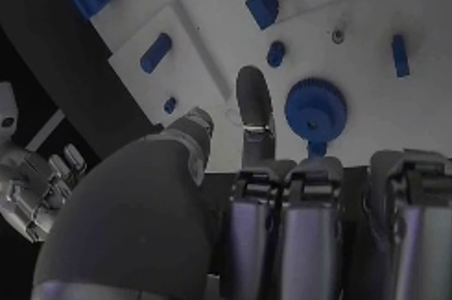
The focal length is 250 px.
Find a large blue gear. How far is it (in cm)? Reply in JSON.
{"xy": [316, 111], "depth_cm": 21.6}
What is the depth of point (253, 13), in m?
0.17
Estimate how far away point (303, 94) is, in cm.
22.3
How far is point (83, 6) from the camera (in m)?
0.26
